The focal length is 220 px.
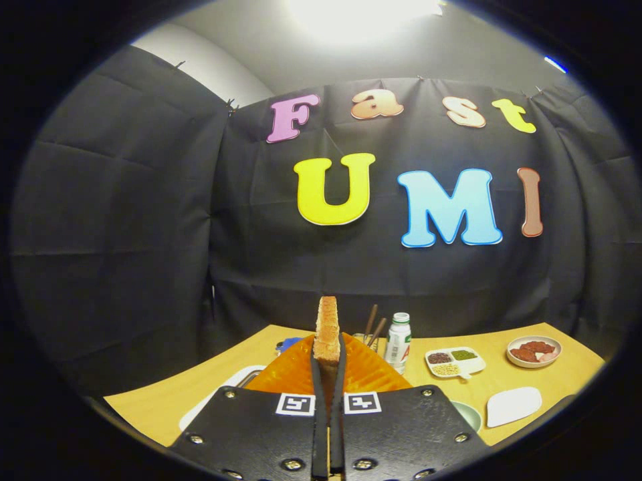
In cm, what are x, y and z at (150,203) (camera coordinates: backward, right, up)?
(-67.1, -68.7, 17.9)

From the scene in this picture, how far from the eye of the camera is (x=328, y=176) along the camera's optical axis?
79.2 cm

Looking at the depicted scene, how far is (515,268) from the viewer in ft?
1.765

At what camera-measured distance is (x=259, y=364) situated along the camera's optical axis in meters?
0.488

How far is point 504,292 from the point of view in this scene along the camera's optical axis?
1.805 feet

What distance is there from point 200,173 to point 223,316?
79.9 centimetres

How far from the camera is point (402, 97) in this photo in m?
0.712

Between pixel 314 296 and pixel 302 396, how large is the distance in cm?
71.8

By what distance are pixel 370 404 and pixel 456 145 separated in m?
0.882

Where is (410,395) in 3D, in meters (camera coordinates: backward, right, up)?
(-0.058, 0.034, -0.067)

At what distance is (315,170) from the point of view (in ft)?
2.666

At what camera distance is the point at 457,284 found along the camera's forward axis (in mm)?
604

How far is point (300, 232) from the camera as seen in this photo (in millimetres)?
805

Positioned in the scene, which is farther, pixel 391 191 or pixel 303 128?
pixel 303 128

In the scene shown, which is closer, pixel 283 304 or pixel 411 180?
pixel 411 180

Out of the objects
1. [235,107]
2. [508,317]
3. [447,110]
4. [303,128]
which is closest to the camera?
[508,317]

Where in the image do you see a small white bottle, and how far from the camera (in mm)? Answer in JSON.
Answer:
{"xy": [399, 341], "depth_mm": 408}

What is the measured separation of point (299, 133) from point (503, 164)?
2.820 feet

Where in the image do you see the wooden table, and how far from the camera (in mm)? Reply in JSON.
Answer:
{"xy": [211, 381], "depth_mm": 375}

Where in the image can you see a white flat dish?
(513,405)
